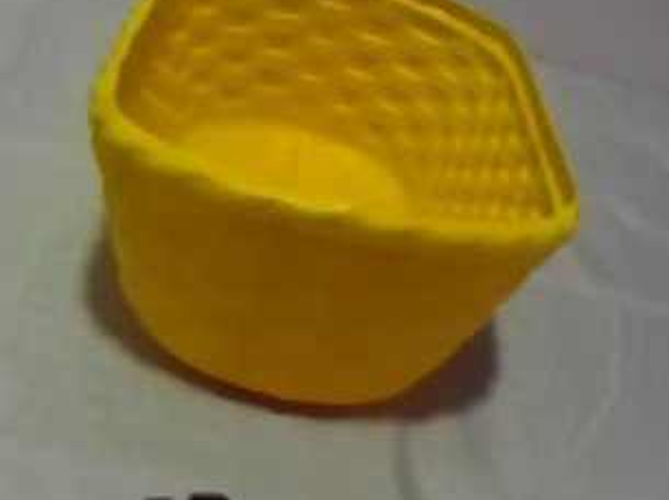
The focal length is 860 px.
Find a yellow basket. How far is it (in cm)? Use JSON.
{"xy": [257, 257], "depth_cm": 27.2}
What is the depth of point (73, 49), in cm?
49.8
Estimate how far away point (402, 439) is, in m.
0.334
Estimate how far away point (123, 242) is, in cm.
30.7
